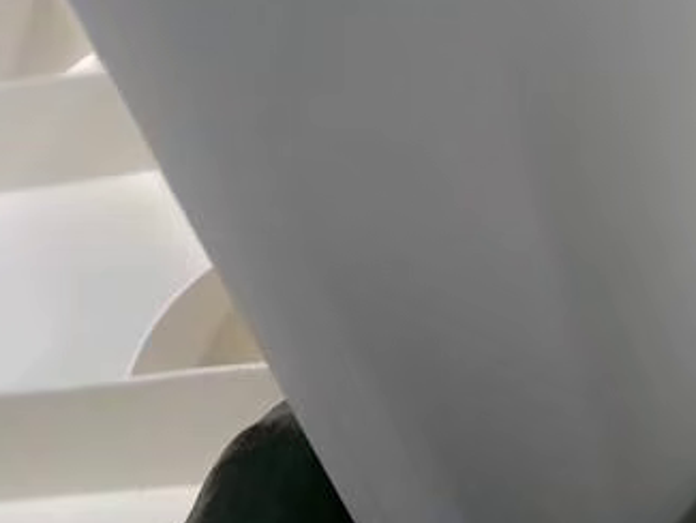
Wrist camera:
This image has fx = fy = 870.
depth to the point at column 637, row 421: 6 cm
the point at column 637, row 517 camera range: 6 cm
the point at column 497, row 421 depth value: 5 cm
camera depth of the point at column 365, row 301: 5 cm
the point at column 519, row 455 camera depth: 6 cm
